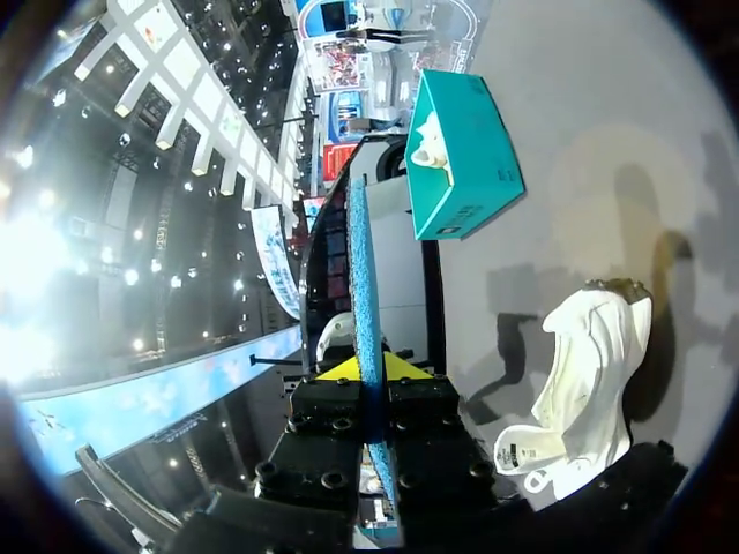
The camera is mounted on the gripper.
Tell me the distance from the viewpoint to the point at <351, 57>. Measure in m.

4.823

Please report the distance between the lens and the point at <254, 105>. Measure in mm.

6001

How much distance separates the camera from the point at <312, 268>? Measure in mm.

2745

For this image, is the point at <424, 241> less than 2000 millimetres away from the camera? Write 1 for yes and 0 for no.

0

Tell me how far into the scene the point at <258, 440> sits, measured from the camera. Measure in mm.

5025

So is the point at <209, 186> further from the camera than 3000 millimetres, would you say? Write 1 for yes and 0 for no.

1

